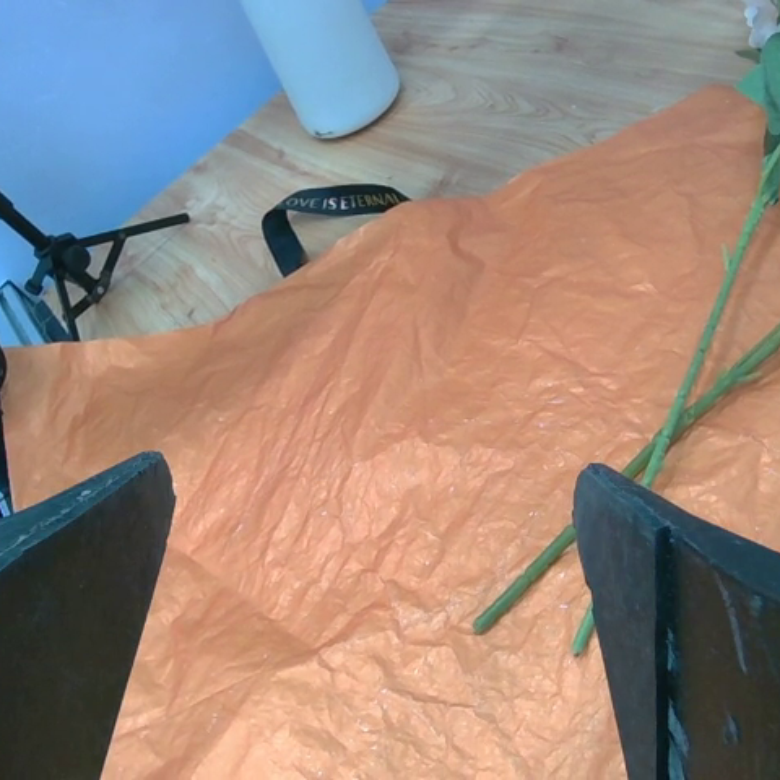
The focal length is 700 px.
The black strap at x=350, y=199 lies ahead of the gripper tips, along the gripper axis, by 39 cm.
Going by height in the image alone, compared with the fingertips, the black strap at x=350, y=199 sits higher.
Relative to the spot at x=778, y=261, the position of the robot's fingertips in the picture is lower.
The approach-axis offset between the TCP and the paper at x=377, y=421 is 16 cm.
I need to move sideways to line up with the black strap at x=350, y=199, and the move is 3 cm to the left.
